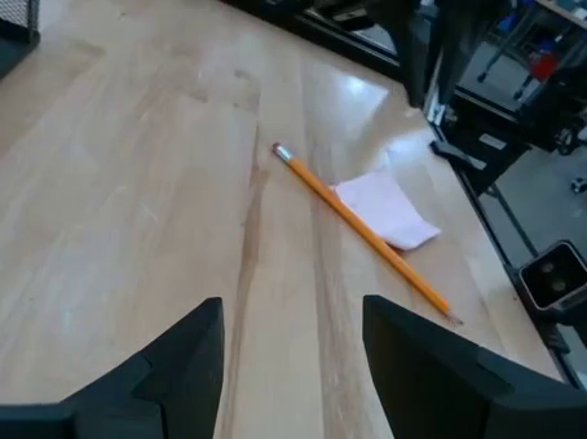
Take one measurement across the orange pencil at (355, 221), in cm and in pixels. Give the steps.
Actual size ≈ 18.6 cm
Endpoints: (275, 144), (461, 323)
Size in the image = √((461 - 275)² + (323 - 144)²) = 258 px
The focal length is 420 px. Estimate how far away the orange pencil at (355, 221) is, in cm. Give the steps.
Depth = focal length · actual size / size in the image = 420 · 18.6 / 258 = 30.3 cm
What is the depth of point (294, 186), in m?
0.310
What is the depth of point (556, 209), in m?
2.939
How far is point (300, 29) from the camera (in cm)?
57.9
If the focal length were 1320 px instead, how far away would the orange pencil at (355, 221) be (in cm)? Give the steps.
Depth = focal length · actual size / size in the image = 1320 · 18.6 / 258 = 95.2 cm
